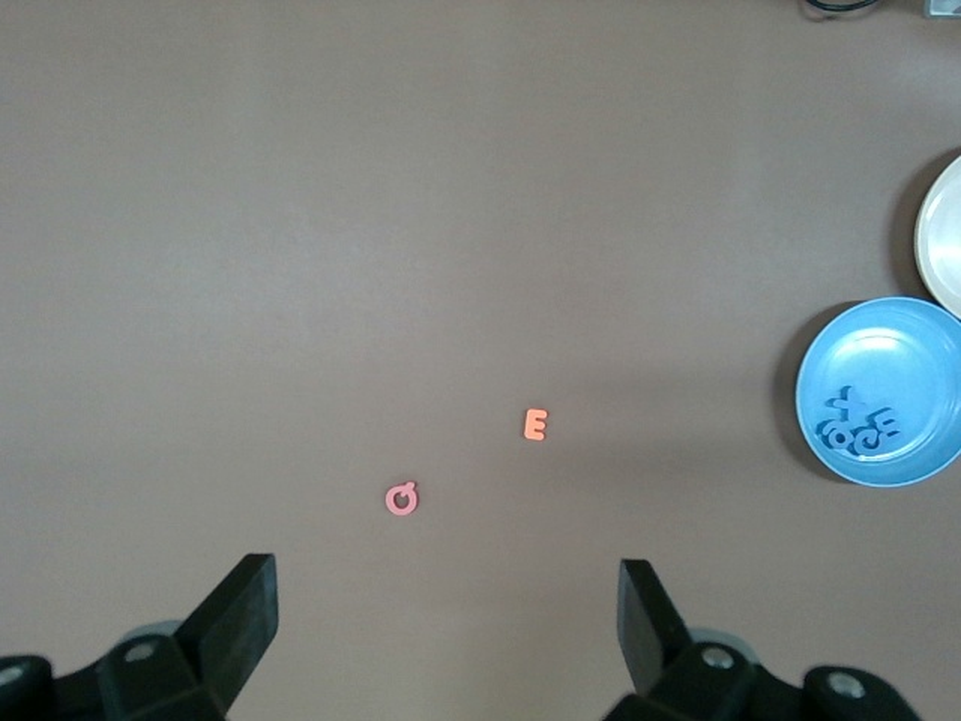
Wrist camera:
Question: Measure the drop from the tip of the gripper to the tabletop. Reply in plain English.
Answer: To bring its tips level with the tabletop, the hand must descend 45.6 cm.

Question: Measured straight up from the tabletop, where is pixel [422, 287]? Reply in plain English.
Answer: Relative to the tabletop, the height of pixel [422, 287] is 0.0 cm.

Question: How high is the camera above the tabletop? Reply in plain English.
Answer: The camera is 61.5 cm above the tabletop.

